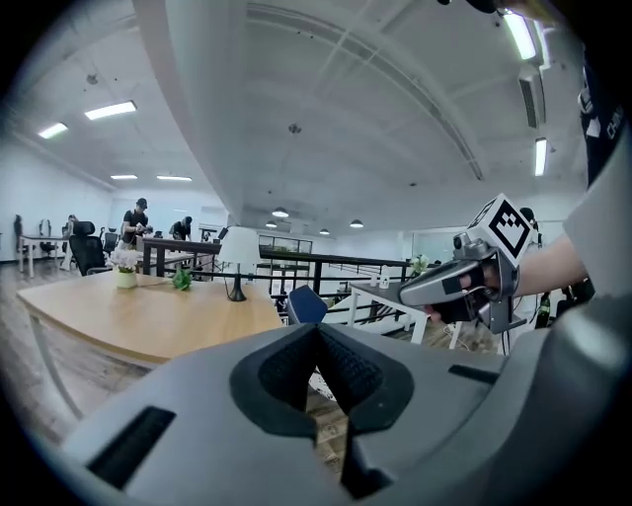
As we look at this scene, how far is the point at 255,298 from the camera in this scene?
804mm

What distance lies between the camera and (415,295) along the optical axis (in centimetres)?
16.9

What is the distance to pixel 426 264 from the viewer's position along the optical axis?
1.118m

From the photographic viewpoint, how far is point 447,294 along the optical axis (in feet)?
0.480

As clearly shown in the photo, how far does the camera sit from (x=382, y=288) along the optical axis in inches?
55.79

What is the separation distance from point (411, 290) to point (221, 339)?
1.684 ft

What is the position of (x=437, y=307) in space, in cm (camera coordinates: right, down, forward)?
(17.9, 8.2, 17.7)

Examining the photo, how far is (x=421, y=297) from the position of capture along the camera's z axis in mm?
165

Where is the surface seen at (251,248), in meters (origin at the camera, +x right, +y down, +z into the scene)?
(-0.330, -0.018, 0.723)

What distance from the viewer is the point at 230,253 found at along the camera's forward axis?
26.06 inches

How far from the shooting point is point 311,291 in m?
1.025

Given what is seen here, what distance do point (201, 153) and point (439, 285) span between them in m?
2.640

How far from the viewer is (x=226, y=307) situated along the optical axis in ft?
2.021

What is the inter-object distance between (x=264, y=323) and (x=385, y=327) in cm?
208.4

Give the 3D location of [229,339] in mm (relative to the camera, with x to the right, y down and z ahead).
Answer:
(-271, 273, 390)
